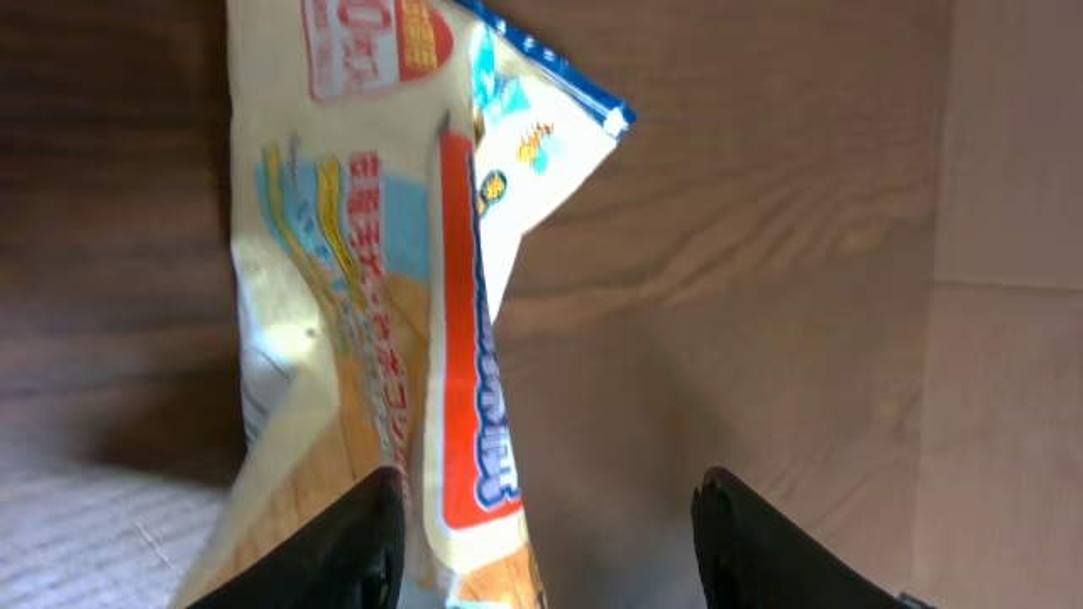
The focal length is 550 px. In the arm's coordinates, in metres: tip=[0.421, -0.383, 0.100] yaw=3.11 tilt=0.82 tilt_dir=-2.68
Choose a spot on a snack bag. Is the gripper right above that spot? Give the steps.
Snack bag: pixel (423, 129)
Where the gripper would land: (482, 472)
Offset right in the picture: about 0.002 m
Offset up in the picture: about 0.068 m
Picture right, in the arm's axes = (cos(yaw), sin(yaw)) = (cos(3.11), sin(3.11)) = (-1.000, 0.032)
Picture up, in the arm's axes = (-sin(yaw), cos(yaw)) = (-0.032, -1.000)
Move = offset right * picture right + offset up * picture up = 0.002 * (-1.000, 0.032) + 0.068 * (-0.032, -1.000) = (-0.004, -0.068) m
New position = tip + move = (0.421, -0.383) + (-0.004, -0.068) = (0.417, -0.451) m
Distance to move = sqrt((-0.004)^2 + (-0.068)^2) = 0.068 m
Lined up (within 0.02 m)? 0.068 >= 0.02, so no
